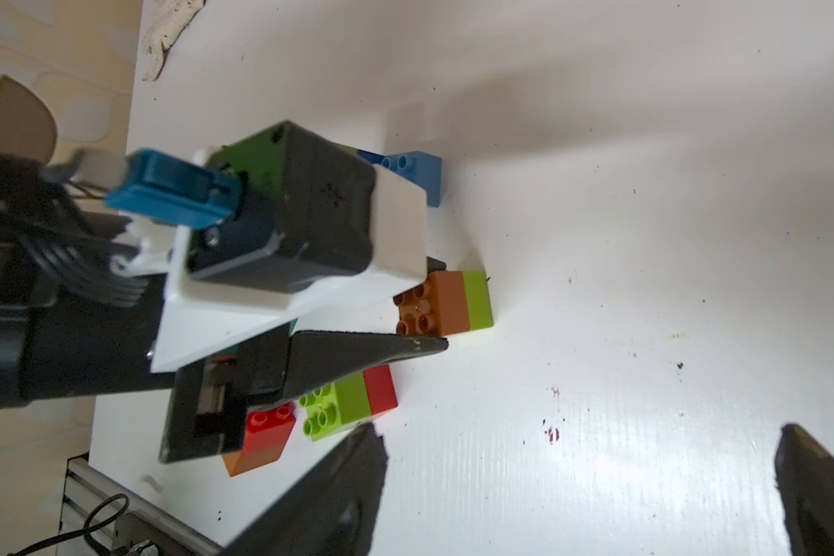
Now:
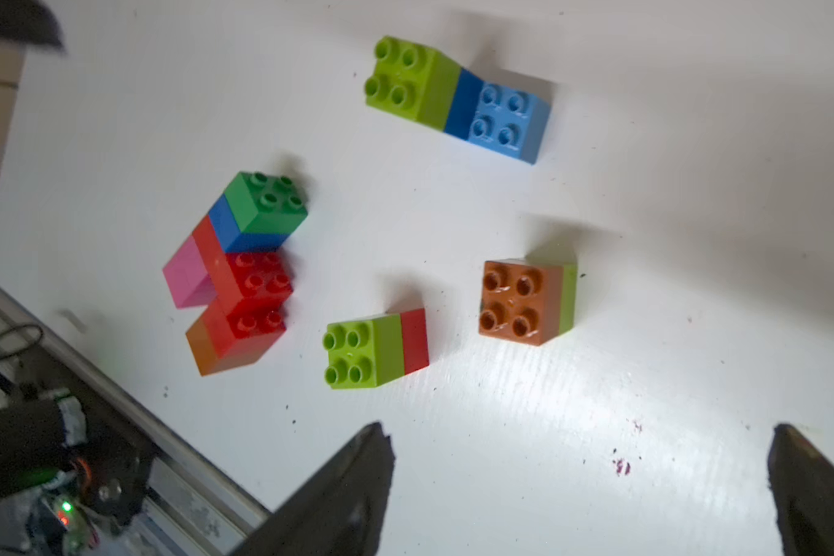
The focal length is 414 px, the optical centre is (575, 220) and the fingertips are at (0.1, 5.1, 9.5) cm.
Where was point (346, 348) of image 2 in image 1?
[317, 402]
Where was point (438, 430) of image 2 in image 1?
[414, 462]
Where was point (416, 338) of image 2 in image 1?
[382, 388]
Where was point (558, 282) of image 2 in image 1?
[457, 284]
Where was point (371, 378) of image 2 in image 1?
[336, 419]
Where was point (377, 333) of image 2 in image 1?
[338, 383]
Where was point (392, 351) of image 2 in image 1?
[356, 396]
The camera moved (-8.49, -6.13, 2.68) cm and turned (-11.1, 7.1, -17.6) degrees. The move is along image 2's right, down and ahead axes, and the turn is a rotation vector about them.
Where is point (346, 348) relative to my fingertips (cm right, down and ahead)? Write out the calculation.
Match in image 1: (317, 402)
Lens distortion: small
Corrected for the turn = (317, 402) rotated by (11.1, -7.1, 17.6) degrees = (220, 230)
Shift in x = 220 − 346 = -126 px
Pixels from centre = 220 − 575 = -355 px
Depth = (focal length × move right − pixels from centre × move ahead) ÷ shift = (414 × (-8.49) − (-355) × 2.68) ÷ (-126) = (-3514.86 − (-951.4)) ÷ (-126) = -2563.46 ÷ (-126) = 20.3 cm
Right of the camera ≈ -11.3 cm
Down from the camera ≈ 5.9 cm
From the fingertips = (right, down, depth) − fingertips = (-11.3, 5.9, 20.3) − (0.1, 5.1, 9.5) = (-11.4, 0.8, 10.8) cm
Between the fingers? no
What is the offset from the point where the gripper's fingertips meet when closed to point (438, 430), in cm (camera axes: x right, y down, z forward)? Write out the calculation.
Match in image 1: (414, 462)
Lens distortion: small
Corrected for the turn = (414, 462) rotated by (11.1, -7.1, 17.6) degrees = (313, 312)
Shift in x = 313 − 438 = -125 px
Pixels from centre = 313 − 575 = -262 px
Depth = (focal length × move right − pixels from centre × move ahead) ÷ shift = (414 × (-8.49) − (-262) × 2.68) ÷ (-125) = (-3514.86 − (-702.16)) ÷ (-125) = -2812.7 ÷ (-125) = 22.5 cm
Right of the camera ≈ -7.5 cm
Down from the camera ≈ 10.7 cm
From the fingertips = (right, down, depth) − fingertips = (-7.5, 10.7, 22.5) − (0.1, 5.1, 9.5) = (-7.6, 5.6, 13.0) cm
Between the fingers? no
